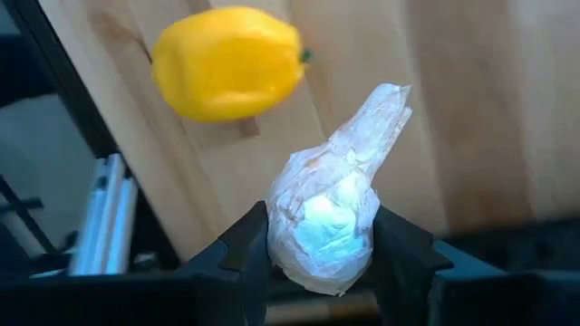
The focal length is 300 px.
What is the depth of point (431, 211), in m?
0.167
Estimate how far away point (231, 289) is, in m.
0.050
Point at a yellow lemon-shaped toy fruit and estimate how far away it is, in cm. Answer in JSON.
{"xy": [228, 55], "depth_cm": 11.2}
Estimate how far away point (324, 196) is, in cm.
8.9
